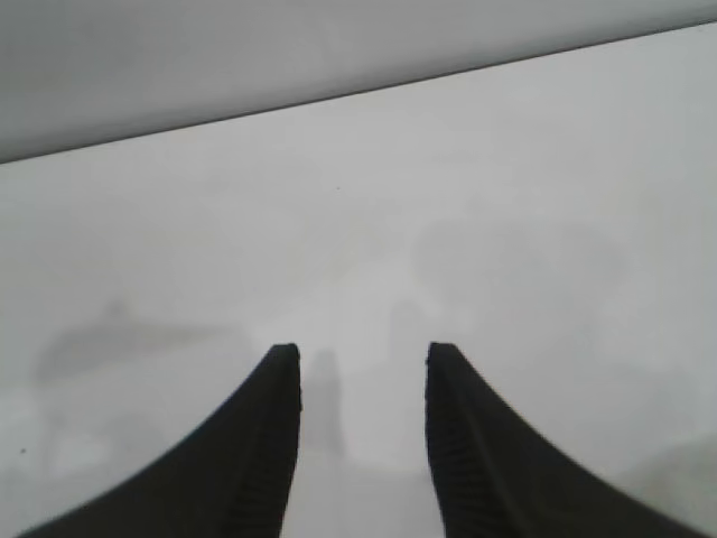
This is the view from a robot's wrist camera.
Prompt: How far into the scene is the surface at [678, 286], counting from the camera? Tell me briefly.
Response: Roughly 28.1 centimeters.

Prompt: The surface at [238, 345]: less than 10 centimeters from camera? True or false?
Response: False

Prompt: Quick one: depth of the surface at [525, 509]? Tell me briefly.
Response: Estimated at 6.5 centimeters.

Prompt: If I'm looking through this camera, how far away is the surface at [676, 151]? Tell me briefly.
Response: Roughly 30.7 centimeters.

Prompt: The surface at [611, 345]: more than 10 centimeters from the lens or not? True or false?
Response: True

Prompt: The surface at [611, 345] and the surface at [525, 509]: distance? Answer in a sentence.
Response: The distance is about 22.3 centimeters.

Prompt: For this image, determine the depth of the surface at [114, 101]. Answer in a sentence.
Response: It's 25.0 centimeters away.

